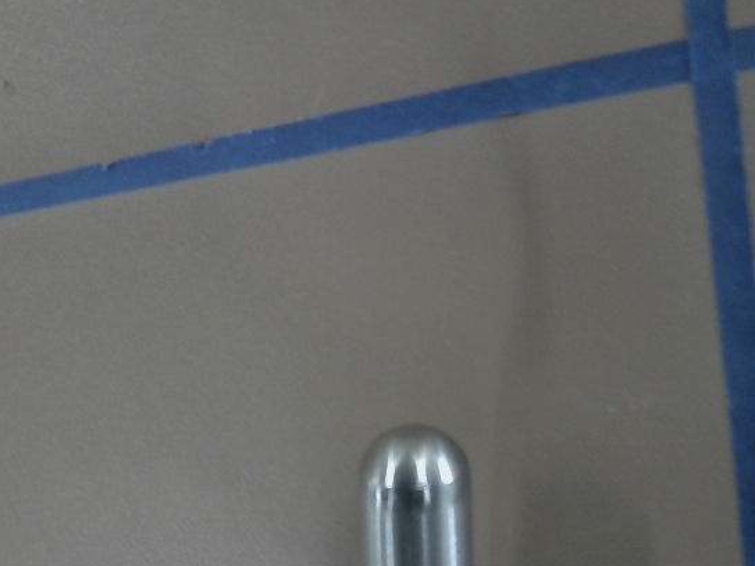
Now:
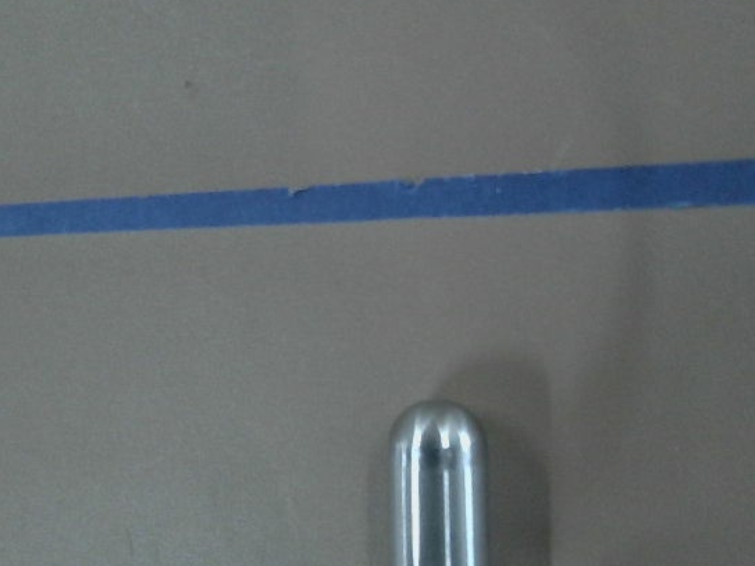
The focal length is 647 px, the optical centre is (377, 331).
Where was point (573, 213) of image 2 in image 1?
[335, 151]
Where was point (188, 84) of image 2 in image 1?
[5, 84]
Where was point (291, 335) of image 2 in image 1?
[124, 294]
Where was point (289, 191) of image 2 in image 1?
[103, 166]
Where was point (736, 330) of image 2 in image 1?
[476, 231]
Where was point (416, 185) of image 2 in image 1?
[207, 146]
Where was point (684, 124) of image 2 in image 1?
[408, 64]
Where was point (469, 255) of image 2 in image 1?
[258, 200]
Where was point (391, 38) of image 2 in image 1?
[166, 22]
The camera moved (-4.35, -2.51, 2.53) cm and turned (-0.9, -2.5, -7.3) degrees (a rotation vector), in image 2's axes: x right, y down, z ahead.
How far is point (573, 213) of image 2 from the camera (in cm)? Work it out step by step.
Same point in image 1: (335, 151)
Lens distortion: small
With the camera's turn undone = (335, 151) rotated by (0.9, 2.5, 7.3) degrees = (387, 138)
Parallax in x = 387 - 573 = -186 px
Pixels from centre = 387 - 377 = 10 px
Depth = (focal length · move right - pixels from centre · move ahead) / parallax = (647 · (-4.35) - 10 · 2.53) / (-186) = (-2814.45 - 25.3) / (-186) = -2839.75 / (-186) = 15.3 cm
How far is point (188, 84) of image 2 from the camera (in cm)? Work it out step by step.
Same point in image 1: (5, 84)
Lens distortion: small
With the camera's turn undone = (5, 84) rotated by (0.9, 2.5, 7.3) degrees = (73, 35)
Parallax in x = 73 - 188 = -115 px
Pixels from centre = 73 - 377 = -304 px
Depth = (focal length · move right - pixels from centre · move ahead) / parallax = (647 · (-4.35) - (-304) · 2.53) / (-115) = (-2814.45 - (-769.12)) / (-115) = -2045.33 / (-115) = 17.8 cm
